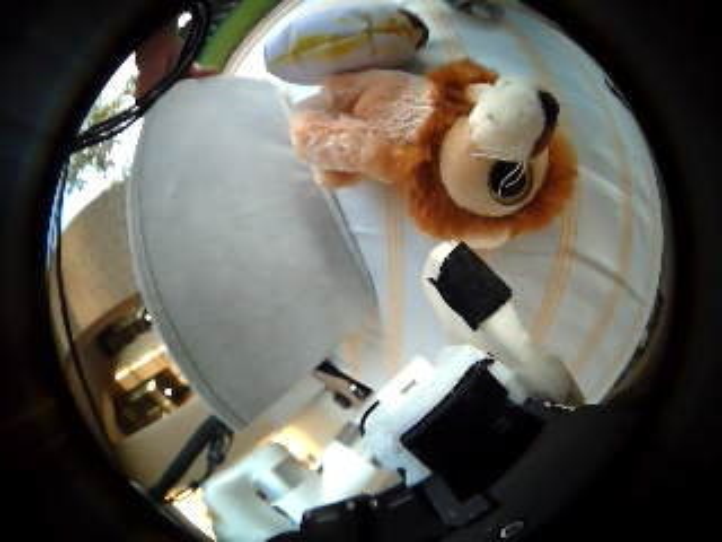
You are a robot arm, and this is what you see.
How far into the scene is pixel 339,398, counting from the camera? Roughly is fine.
About 255cm.
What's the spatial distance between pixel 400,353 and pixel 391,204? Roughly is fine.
About 16cm.
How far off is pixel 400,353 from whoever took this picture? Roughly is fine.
About 18cm.
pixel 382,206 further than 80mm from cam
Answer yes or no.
Yes.
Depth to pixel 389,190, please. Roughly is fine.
About 13cm.
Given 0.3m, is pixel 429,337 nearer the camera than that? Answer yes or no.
Yes.
